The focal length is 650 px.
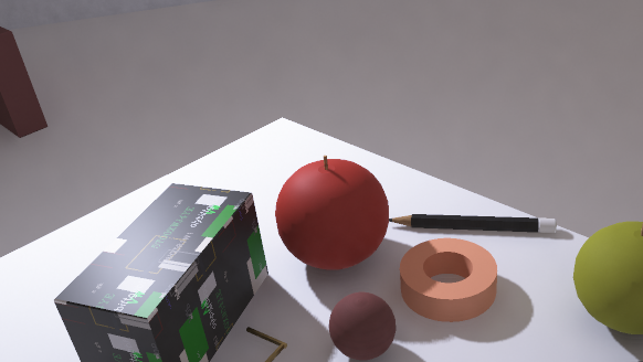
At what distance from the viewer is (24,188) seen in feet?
6.374

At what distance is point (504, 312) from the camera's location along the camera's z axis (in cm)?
41.0

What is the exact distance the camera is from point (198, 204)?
42.5cm

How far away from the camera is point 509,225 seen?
47.4 cm

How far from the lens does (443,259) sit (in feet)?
1.449

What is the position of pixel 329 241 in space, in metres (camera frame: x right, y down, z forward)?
(0.005, 0.039, 0.423)

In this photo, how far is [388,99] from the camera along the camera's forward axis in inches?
85.88

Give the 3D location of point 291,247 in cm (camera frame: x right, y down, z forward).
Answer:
(-2.1, 4.6, 44.2)

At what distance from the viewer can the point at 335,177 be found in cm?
43.2

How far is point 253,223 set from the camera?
17.24 inches

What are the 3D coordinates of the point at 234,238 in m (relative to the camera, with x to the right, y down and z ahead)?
(-0.055, 0.037, 0.415)

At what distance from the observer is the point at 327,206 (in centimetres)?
42.1
